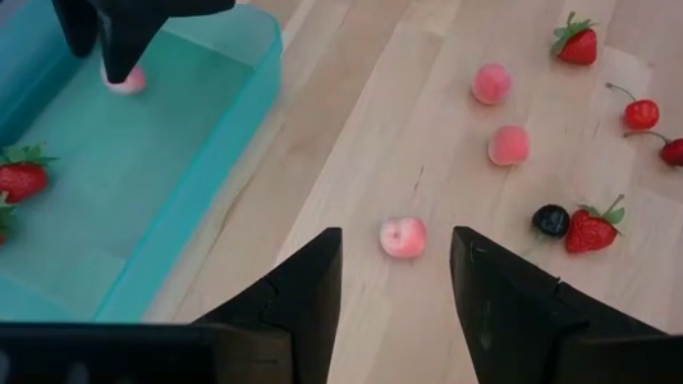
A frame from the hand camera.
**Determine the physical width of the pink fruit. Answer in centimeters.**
3.3

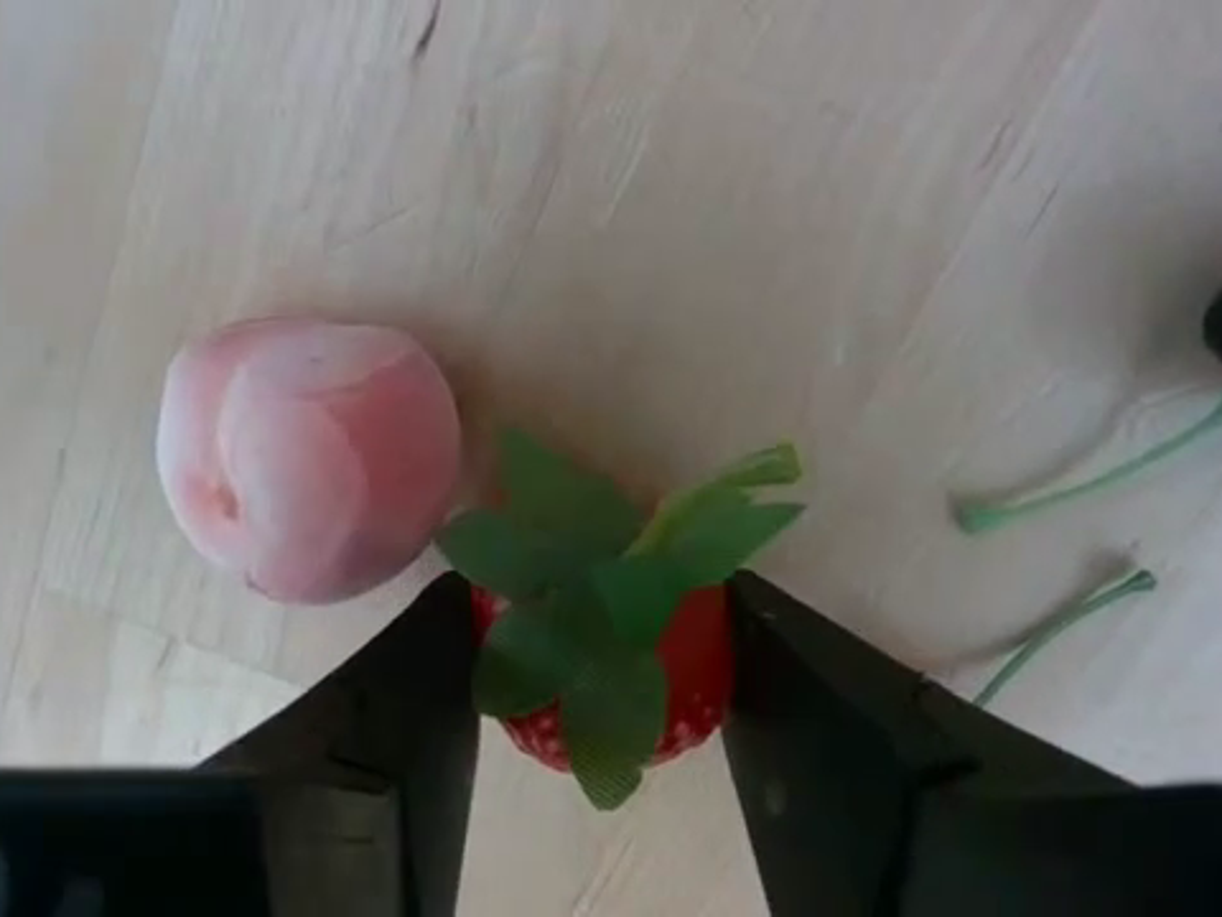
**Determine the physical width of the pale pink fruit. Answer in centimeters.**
3.3

